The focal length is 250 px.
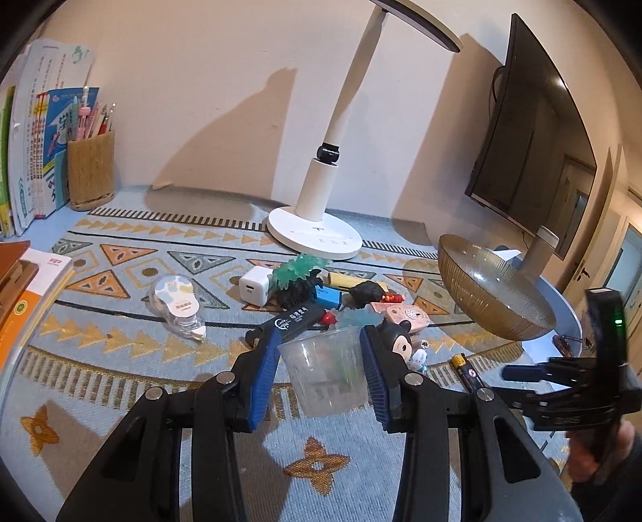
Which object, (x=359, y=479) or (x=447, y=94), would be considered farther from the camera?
(x=447, y=94)

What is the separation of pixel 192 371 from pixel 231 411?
4.43 inches

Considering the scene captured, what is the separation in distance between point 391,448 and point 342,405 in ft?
0.264

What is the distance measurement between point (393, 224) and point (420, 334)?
0.332 metres

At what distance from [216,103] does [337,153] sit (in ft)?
0.752

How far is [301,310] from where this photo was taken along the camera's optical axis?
227 mm

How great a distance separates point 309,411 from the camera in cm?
11.4

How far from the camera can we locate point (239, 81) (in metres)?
0.312

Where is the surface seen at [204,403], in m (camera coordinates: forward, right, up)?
(0.062, -0.035, -0.042)

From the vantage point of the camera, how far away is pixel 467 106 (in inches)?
15.93

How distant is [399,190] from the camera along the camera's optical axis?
504 mm

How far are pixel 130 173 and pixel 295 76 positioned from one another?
1.151 feet

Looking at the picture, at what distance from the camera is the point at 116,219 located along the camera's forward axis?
27.0cm

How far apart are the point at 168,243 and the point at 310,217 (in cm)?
22.9

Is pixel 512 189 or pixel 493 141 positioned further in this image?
pixel 512 189

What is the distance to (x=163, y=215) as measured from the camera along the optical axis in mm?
319

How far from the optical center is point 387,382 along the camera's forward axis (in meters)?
0.075

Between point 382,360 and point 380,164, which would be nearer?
point 382,360

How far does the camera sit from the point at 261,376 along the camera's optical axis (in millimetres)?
82

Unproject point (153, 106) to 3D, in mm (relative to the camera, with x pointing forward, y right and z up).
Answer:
(289, -287, 282)

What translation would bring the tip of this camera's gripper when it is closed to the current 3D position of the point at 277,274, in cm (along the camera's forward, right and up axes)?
(9.0, -3.6, 3.0)

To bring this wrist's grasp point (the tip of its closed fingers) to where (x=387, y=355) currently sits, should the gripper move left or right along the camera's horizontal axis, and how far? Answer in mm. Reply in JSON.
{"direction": "right", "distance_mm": 28}

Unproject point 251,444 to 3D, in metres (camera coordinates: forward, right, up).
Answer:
(0.122, -0.042, -0.110)

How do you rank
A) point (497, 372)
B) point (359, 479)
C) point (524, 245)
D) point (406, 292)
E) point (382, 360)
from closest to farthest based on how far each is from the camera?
point (382, 360) < point (359, 479) < point (497, 372) < point (406, 292) < point (524, 245)

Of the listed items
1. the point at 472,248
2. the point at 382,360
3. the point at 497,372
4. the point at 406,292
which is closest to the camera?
the point at 382,360

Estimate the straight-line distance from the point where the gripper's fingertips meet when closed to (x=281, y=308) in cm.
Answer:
11.4

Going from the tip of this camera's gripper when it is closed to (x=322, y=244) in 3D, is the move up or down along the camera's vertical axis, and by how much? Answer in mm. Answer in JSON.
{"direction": "up", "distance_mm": 69}
